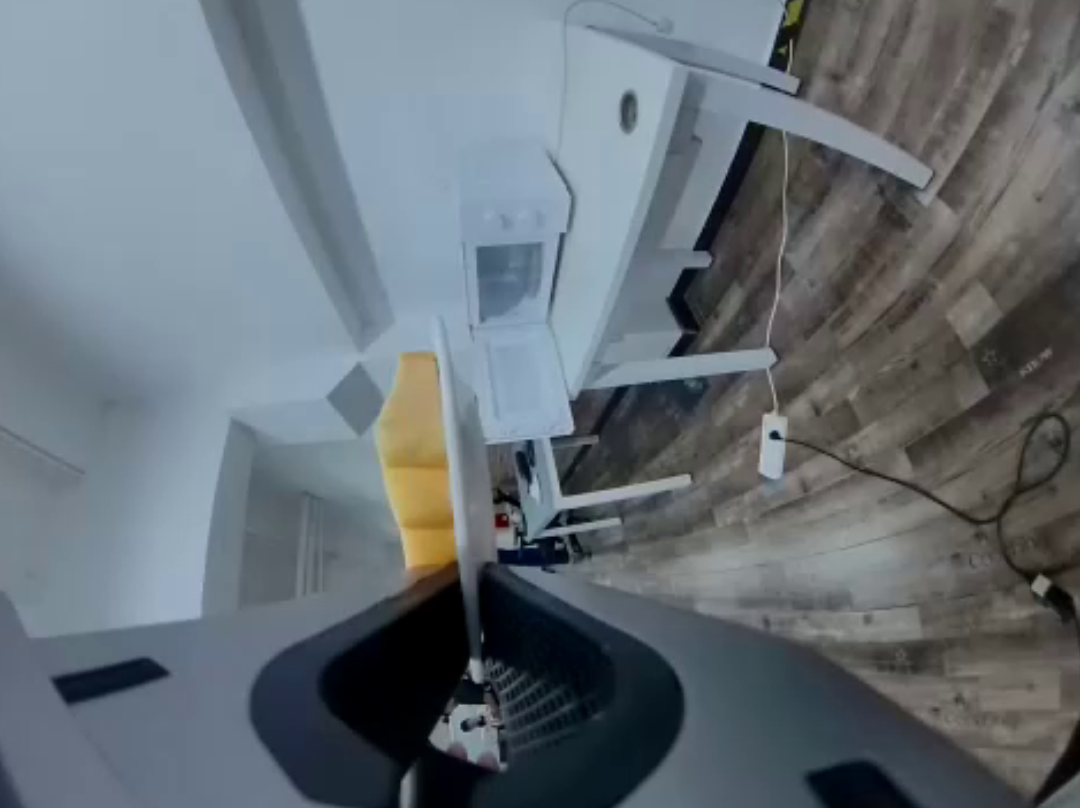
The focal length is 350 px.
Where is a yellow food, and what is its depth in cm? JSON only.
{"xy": [417, 456], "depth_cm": 10.3}
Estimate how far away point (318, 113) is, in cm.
72.3
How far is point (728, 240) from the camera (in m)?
1.121
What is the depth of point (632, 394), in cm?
207.3
